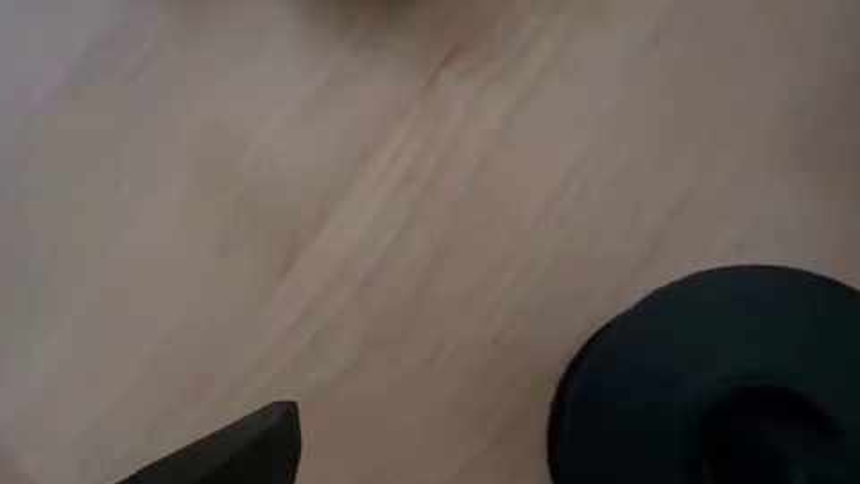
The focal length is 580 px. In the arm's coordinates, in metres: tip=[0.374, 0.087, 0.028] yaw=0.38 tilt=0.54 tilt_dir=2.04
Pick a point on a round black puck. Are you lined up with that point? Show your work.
Round black puck: at (767, 431)
Spot straight below the gripper: (497, 431)
Error right in the picture: about 0.040 m
Error up in the picture: about -0.001 m
Picture right, in the arm's axes = (cos(yaw), sin(yaw)) = (cos(0.38), sin(0.38)) = (0.929, 0.371)
Picture up, in the arm's axes = (-sin(yaw), cos(yaw)) = (-0.371, 0.929)
Move = error right * picture right + error up * picture up = 0.040 * (0.929, 0.371) + (-0.001) * (-0.371, 0.929) = (0.038, 0.014) m
Target = tip + move = (0.374, 0.087) + (0.038, 0.014) = (0.412, 0.101) m
Distance to move = sqrt(0.038^2 + 0.014^2) = 0.040 m
Lined up (within 0.02 m)? 0.040 >= 0.02, so no
